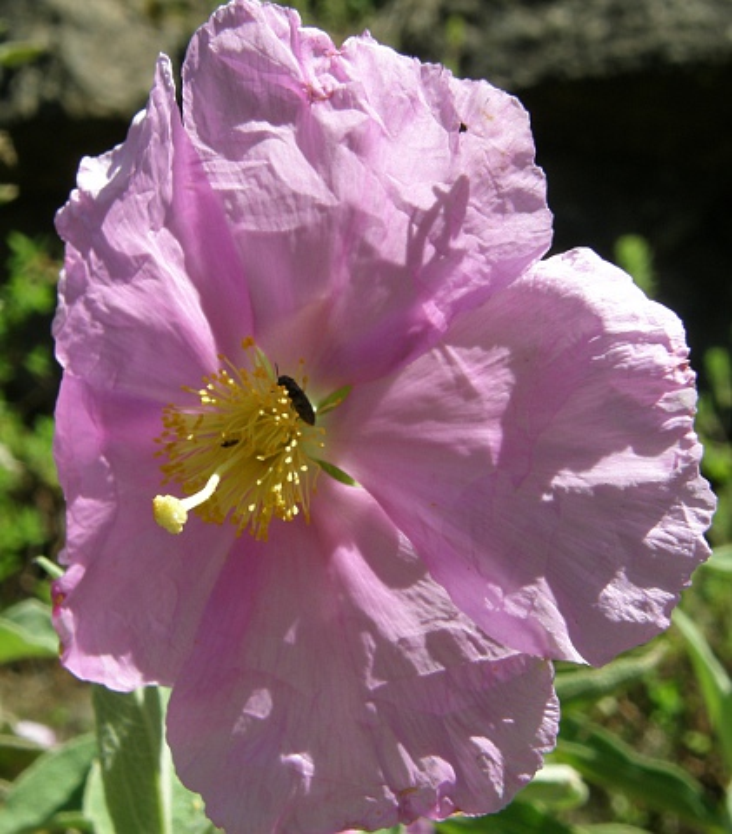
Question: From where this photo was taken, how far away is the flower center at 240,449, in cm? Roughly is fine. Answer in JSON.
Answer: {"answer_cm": 16}

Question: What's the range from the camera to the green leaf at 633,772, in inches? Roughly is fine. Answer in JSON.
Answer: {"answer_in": 8}

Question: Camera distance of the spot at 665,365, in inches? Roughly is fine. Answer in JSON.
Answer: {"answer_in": 6}

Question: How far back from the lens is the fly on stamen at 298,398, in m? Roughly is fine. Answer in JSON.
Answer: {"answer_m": 0.16}

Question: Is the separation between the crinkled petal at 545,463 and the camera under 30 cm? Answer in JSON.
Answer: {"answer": true}

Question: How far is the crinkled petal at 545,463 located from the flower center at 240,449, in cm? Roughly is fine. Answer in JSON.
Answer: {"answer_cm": 3}

